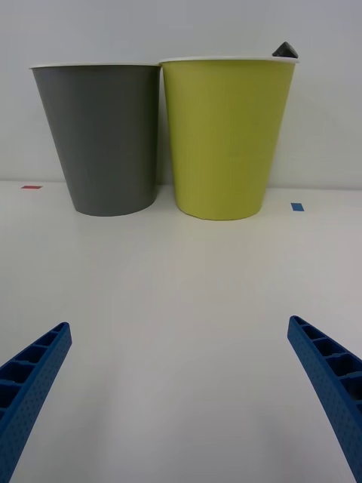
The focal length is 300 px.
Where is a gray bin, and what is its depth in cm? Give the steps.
Position in the image: (105, 134)
Edges: (95, 65), (95, 215)
Span in pixels = 215 - 65 = 150 px
Actual span ≈ 22.9 cm
Distance from the camera = focal length × actual span / span in pixels = 300 × 22.9 / 150 = 45.8 cm
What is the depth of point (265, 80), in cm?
37.9
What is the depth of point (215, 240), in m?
0.43
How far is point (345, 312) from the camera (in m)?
0.29
